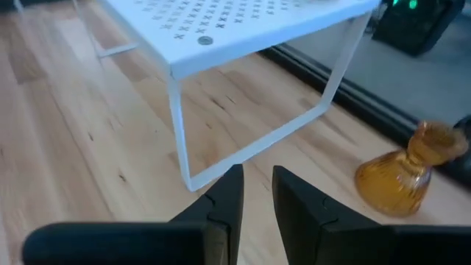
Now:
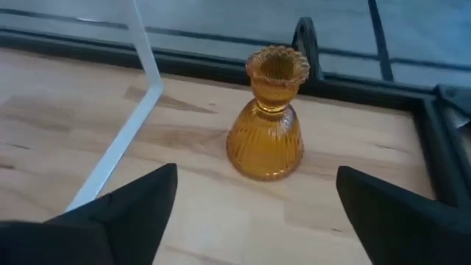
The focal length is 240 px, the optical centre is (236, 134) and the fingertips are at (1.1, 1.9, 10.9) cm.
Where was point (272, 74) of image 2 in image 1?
[433, 141]
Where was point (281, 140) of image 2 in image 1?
[407, 191]
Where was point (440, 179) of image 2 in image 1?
out of view
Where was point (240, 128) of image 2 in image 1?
[377, 164]
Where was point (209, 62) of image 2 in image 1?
[368, 108]
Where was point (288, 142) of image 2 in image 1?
[411, 196]
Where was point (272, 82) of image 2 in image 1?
[431, 145]
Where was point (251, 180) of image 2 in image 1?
[364, 202]
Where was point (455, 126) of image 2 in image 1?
out of view
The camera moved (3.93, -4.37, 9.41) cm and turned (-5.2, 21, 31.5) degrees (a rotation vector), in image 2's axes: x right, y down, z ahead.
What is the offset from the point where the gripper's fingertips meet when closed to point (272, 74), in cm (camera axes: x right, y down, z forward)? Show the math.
Match in image 1: (433, 141)
Lens distortion: small
With the camera's turn undone = (433, 141) rotated by (5.2, -21, -31.5) degrees = (296, 55)
Shift in x = 296 - 272 = 24 px
Pixels from centre = 296 - 236 = 60 px
Depth = (focal length * move right - pixels from centre * move ahead) / shift = (240 * 3.93 - 60 * 9.41) / 24 = (943.2 - 564.6) / 24 = 378.6 / 24 = 15.8 cm
Right of the camera = (x - centre x) * depth / focal length = (272 - 236) * 15.8 / 240 = 2.4 cm
Down from the camera = (y - centre y) * depth / focal length = (74 - 134) * 15.8 / 240 = -4.0 cm
Offset = (right, down, depth) - fingertips = (2.4, -4.0, 15.8) - (1.1, 1.9, 10.9) = (1.3, -5.9, 4.9) cm
Between the fingers? no
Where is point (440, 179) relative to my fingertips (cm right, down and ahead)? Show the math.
Match in image 1: out of view, so can't triangulate
Depth by eye ~ 18.8 cm
Right of the camera ~ 16.2 cm
Down from the camera ~ 3.6 cm
Offset = (right, down, depth) - fingertips = (16.2, 3.6, 18.8) - (1.1, 1.9, 10.9) = (15.1, 1.7, 7.9) cm
Between the fingers? no
